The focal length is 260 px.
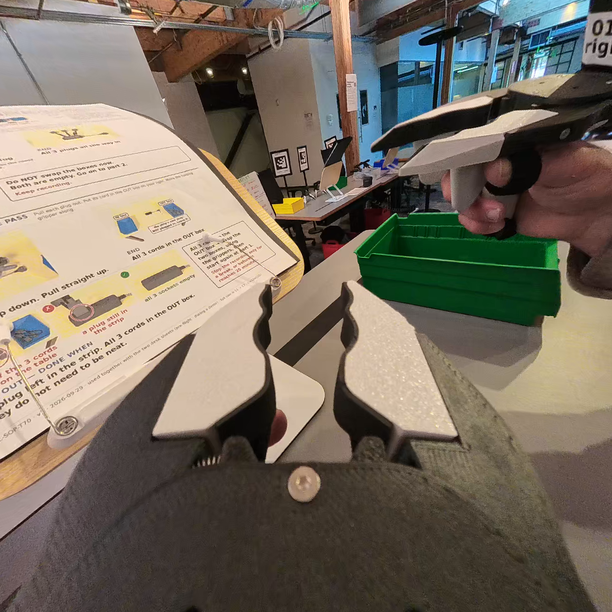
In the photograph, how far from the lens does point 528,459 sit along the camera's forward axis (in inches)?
9.78

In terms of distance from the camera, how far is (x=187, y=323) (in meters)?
0.230

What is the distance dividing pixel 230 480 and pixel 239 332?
1.95 inches

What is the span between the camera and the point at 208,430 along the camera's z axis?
0.203 ft

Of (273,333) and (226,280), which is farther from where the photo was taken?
(273,333)

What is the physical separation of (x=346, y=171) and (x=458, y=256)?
450.9 cm

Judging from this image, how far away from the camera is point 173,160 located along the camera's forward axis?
0.303 meters

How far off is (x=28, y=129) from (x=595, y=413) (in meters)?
0.677

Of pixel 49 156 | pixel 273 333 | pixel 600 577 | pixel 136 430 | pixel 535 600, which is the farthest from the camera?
pixel 273 333

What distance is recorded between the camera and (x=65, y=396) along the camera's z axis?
17.9cm

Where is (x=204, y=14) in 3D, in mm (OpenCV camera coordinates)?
(-1416, -4054, 3571)

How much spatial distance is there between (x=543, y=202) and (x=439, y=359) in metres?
0.229

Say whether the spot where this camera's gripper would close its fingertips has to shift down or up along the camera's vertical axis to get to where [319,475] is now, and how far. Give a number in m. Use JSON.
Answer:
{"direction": "down", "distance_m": 0.044}

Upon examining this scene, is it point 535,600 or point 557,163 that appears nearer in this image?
point 535,600

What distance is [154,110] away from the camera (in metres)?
3.673

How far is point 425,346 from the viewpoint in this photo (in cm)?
8.6

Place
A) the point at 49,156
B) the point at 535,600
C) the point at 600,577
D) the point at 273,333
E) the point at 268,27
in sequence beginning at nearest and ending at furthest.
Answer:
the point at 535,600, the point at 600,577, the point at 49,156, the point at 273,333, the point at 268,27

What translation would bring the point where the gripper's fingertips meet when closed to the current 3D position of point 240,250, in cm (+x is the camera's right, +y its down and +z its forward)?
(-7.4, -5.2, 14.6)

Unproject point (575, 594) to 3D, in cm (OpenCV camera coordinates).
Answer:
(4.2, 4.5, 4.0)

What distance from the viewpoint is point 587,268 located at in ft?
0.748

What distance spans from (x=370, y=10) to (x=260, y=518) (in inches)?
203.33

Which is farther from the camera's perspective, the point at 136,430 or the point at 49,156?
the point at 49,156

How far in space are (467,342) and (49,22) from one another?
498.6 centimetres

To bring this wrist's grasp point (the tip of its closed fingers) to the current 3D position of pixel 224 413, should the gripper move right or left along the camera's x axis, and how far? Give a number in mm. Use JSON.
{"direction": "left", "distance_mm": 21}

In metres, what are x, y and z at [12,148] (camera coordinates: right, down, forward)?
(-0.281, -0.151, 0.245)

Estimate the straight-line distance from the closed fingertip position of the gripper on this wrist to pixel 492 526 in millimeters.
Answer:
114

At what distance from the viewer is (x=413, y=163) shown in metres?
0.179
